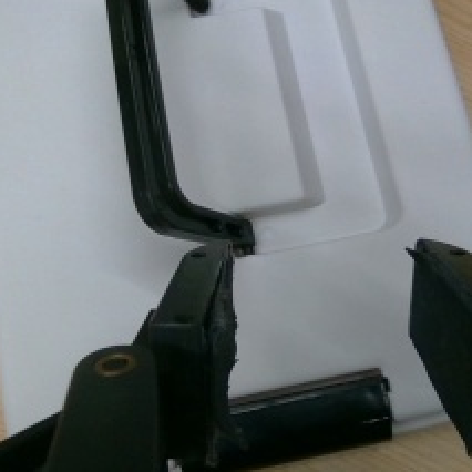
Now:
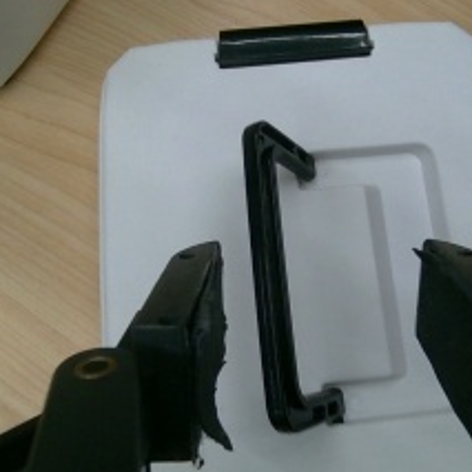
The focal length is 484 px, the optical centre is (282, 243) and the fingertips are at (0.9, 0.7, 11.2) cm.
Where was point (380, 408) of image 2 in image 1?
[297, 239]
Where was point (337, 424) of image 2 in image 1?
[248, 254]
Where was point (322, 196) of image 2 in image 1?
[218, 22]
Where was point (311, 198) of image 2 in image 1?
[205, 26]
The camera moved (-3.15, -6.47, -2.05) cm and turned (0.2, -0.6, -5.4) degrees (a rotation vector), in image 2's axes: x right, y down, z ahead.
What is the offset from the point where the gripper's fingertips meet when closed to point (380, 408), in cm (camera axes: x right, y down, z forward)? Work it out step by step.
Match in image 1: (297, 239)
Lens distortion: small
With the camera's turn undone = (297, 239) rotated by (-0.2, 0.6, 5.4) degrees = (302, 242)
Shift in y = 242 - 408 = -166 px
Pixels from centre = 242 - 243 = -1 px
Depth = (focal length * move down - pixels from centre * move ahead) / shift = (484 * (-6.47) - (-1) * (-2.05)) / (-166) = (-3131.48 - 2.05) / (-166) = -3133.53 / (-166) = 18.9 cm
Right of the camera = (x - centre x) * depth / focal length = (380 - 282) * 18.9 / 484 = 3.8 cm
Down from the camera = (y - centre y) * depth / focal length = (408 - 243) * 18.9 / 484 = 6.4 cm
From the fingertips = (right, down, depth) - fingertips = (3.8, 6.4, 18.9) - (0.9, 0.7, 11.2) = (2.9, 5.7, 7.7) cm
Between the fingers? no
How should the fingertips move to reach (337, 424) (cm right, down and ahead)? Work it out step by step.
Match in image 1: (248, 254)
Lens distortion: small
With the camera's turn undone = (248, 254) rotated by (-0.2, 0.6, 5.4) degrees = (252, 253)
Shift in y = 253 - 424 = -171 px
Pixels from centre = 253 - 243 = 10 px
Depth = (focal length * move down - pixels from centre * move ahead) / shift = (484 * (-6.47) - 10 * (-2.05)) / (-171) = (-3131.48 - (-20.5)) / (-171) = -3110.98 / (-171) = 18.2 cm
Right of the camera = (x - centre x) * depth / focal length = (337 - 282) * 18.2 / 484 = 2.1 cm
Down from the camera = (y - centre y) * depth / focal length = (424 - 243) * 18.2 / 484 = 6.8 cm
From the fingertips = (right, down, depth) - fingertips = (2.1, 6.8, 18.2) - (0.9, 0.7, 11.2) = (1.2, 6.1, 7.0) cm
Between the fingers? no
